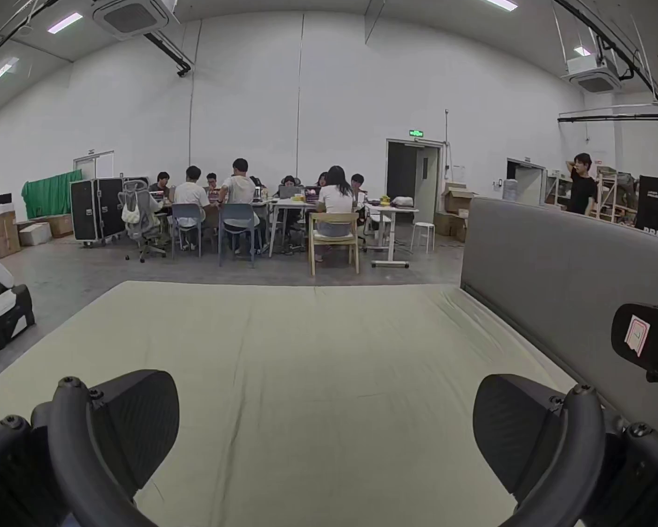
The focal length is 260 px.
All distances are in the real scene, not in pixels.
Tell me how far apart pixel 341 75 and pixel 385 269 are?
491.6cm

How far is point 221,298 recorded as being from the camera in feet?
4.004

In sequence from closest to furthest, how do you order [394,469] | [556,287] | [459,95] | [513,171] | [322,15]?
[394,469] → [556,287] → [322,15] → [459,95] → [513,171]

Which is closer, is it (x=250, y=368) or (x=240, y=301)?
(x=250, y=368)

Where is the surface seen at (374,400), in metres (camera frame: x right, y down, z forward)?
(0.120, 0.367, 0.644)

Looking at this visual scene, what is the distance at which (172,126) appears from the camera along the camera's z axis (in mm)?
5174

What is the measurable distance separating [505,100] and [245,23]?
24.674 ft

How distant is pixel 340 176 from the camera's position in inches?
116.93

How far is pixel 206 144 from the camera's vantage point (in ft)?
17.791

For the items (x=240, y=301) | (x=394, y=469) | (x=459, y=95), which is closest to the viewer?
(x=394, y=469)

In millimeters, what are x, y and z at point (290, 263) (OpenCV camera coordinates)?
(-509, -4, 3508)

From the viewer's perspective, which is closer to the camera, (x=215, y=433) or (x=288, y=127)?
(x=215, y=433)

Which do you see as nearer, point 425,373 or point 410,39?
point 425,373

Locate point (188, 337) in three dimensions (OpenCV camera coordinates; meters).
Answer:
(-0.516, 0.280, 0.872)

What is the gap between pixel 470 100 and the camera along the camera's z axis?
18.419 feet

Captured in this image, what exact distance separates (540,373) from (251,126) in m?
6.429

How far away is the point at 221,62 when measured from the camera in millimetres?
4828

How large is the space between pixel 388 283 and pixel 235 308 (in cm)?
205.0

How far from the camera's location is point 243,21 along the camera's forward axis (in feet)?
14.828

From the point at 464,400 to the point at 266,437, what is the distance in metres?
0.520

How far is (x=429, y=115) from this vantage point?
5696mm

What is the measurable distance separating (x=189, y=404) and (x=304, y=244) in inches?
154.20

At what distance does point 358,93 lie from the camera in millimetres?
5400
